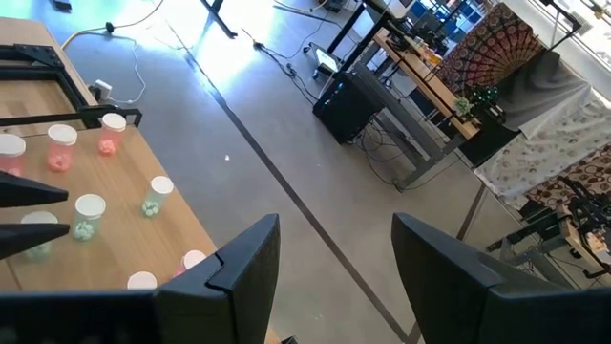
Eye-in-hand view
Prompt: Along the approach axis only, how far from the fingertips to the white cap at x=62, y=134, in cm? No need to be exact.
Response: About 24 cm.

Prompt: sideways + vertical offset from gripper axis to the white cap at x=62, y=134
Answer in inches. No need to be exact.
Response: Left 12 in; down 1 in.

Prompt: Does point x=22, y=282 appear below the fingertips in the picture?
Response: Yes.

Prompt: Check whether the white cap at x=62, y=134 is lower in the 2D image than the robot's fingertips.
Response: No.

